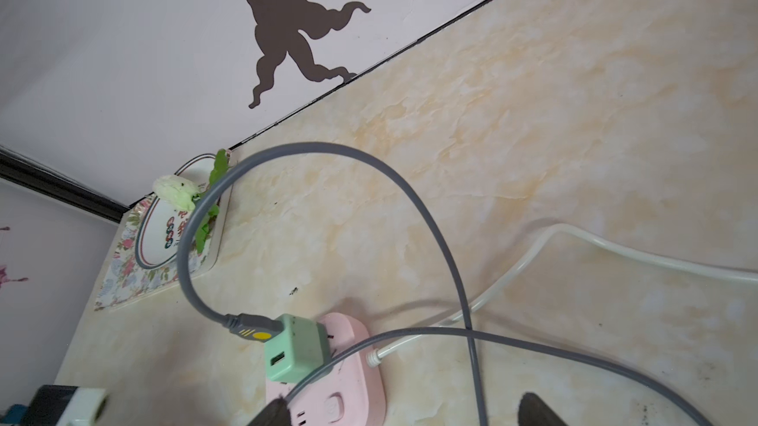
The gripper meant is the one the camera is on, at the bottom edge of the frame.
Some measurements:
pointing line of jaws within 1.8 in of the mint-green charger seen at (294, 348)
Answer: no
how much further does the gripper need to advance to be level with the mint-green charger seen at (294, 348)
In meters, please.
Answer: 0.091 m
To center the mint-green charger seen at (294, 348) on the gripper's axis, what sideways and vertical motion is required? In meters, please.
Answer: 0.079 m left, then 0.062 m down
